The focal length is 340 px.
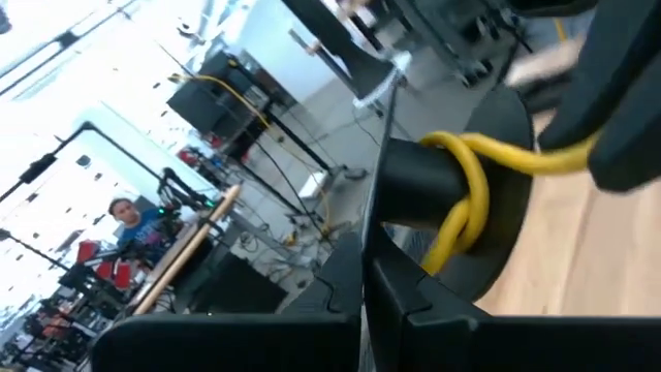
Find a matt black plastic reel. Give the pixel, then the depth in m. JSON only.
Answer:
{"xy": [434, 196], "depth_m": 0.107}

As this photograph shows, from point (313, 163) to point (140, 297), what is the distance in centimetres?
185.9

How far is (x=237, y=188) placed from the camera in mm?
2260

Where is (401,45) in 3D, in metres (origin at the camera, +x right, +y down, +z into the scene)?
(0.660, -1.390, 3.234)

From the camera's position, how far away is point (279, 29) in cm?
481.4

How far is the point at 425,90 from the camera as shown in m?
3.052

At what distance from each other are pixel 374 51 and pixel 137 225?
9.154 feet

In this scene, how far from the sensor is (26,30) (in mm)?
3012

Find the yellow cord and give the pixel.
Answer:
(470, 177)

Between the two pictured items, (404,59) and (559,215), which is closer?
(559,215)

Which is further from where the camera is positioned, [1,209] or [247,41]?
[247,41]

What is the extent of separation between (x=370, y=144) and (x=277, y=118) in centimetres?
91.3

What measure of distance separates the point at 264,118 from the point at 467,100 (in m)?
1.492

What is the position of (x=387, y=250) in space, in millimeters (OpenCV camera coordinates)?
(14, 16, 88)

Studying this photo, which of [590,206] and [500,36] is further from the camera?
[500,36]

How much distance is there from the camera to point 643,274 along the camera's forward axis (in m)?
0.268

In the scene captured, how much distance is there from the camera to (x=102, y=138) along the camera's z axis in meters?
2.627

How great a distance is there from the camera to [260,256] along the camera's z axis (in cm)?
266.7

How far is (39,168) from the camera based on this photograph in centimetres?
234.2
